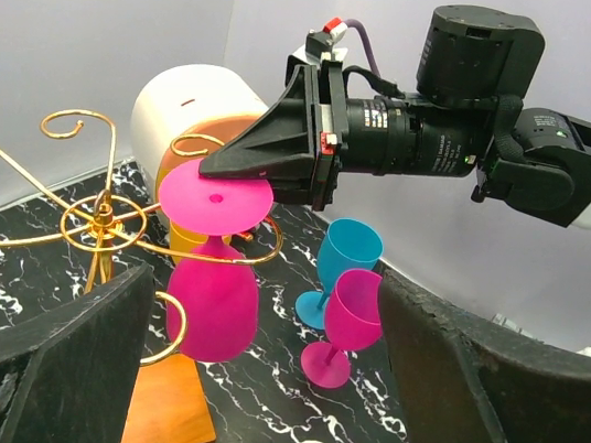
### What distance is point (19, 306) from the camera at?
It's about 0.562 meters away.

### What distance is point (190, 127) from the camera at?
It's about 0.571 meters away.

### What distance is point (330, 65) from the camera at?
It's about 0.323 meters away.

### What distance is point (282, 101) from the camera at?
It's about 0.321 meters away.

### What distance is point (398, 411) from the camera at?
It's about 0.606 meters away.

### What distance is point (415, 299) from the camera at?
It's about 0.114 meters away.

